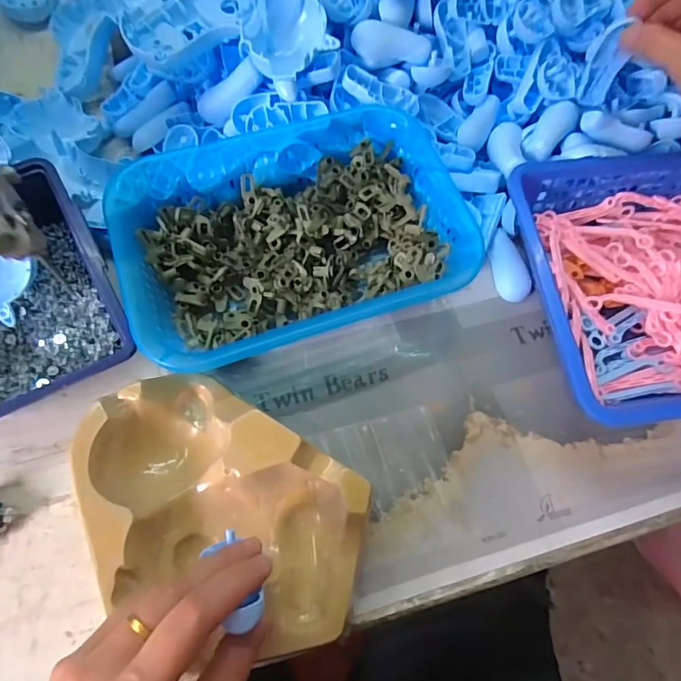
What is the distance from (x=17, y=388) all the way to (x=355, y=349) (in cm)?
24.5

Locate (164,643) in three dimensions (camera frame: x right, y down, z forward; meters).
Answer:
(-0.071, 0.123, 0.197)

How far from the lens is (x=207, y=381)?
0.346 m

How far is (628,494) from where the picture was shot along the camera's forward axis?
0.349 m

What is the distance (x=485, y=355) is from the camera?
0.392m

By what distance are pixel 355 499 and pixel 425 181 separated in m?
0.261

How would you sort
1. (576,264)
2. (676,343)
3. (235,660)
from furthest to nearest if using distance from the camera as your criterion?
(576,264) > (676,343) > (235,660)

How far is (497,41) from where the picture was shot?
45.8 cm

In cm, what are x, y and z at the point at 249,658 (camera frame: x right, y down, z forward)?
(-4.3, 15.0, 22.9)

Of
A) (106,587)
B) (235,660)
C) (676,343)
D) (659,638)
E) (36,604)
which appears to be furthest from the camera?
(659,638)

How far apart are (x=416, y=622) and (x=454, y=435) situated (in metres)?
0.236

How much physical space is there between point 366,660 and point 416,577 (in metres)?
0.217

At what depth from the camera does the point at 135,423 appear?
1.063 feet

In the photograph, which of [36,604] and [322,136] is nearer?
[36,604]

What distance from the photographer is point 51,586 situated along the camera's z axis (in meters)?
0.318

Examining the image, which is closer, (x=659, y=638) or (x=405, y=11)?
(x=405, y=11)

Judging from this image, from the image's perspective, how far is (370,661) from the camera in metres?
0.474

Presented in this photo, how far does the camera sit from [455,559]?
0.331 metres

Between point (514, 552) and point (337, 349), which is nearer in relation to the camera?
point (514, 552)

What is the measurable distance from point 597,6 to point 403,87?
0.596 ft

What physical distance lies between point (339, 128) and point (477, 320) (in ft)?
0.671

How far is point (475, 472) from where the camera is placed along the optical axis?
0.354 meters

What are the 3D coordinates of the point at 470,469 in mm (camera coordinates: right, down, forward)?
(95, 94, 355)
